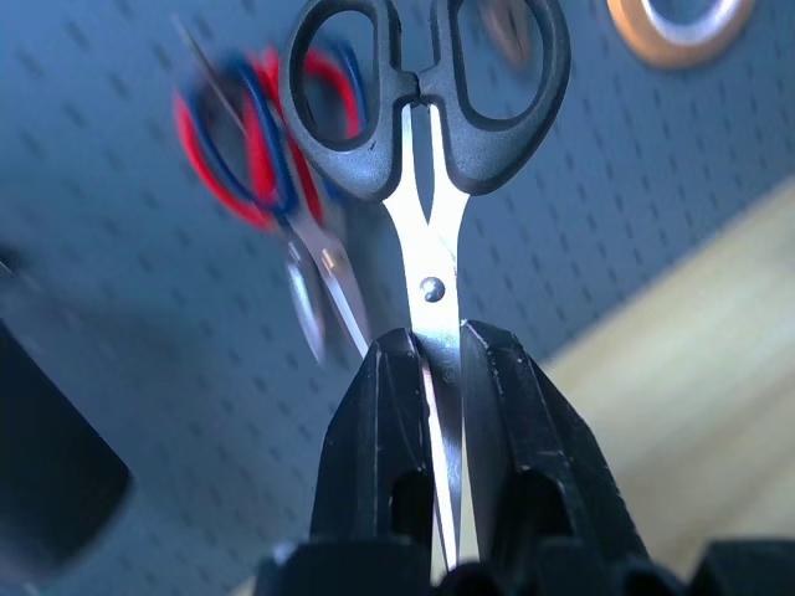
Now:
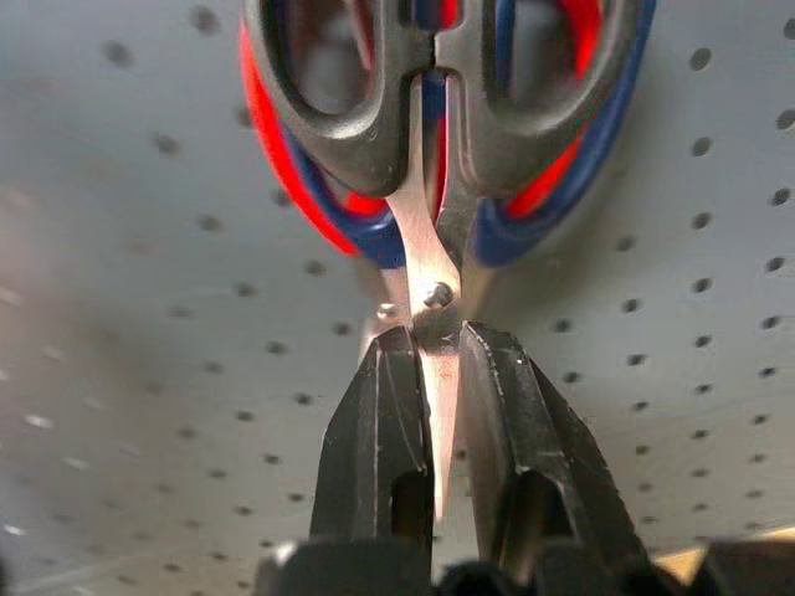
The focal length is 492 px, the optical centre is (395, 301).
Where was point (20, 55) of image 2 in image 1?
[54, 171]
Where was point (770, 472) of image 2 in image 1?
[570, 295]
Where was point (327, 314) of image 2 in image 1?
[261, 271]
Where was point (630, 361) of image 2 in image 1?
hidden
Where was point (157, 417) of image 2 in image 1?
[175, 381]
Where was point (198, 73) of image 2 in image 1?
[152, 153]
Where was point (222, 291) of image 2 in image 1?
[196, 275]
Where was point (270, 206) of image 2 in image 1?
[210, 214]
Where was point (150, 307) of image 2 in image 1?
[154, 300]
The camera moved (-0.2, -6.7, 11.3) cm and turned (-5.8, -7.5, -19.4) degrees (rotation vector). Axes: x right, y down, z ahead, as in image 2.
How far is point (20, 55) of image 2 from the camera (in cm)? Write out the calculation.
Same point in image 1: (54, 171)
Lens distortion: small
Without the rotation = (54, 171) rotated by (5.8, 7.5, 19.4) degrees = (196, 35)
Disparity in x = 196 - 20 = 176 px
Pixels from centre = 196 - 395 = -199 px
Depth = (focal length * move right - pixels from centre * move ahead) / disparity = (492 * (-0.2) - (-199) * 11.3) / 176 = (-98.4 - (-2248.7)) / 176 = 2150.3 / 176 = 12.2 cm
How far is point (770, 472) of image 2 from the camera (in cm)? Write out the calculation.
Same point in image 1: (570, 295)
Lens distortion: too large to triangulate
Depth by eye ~ 22.2 cm
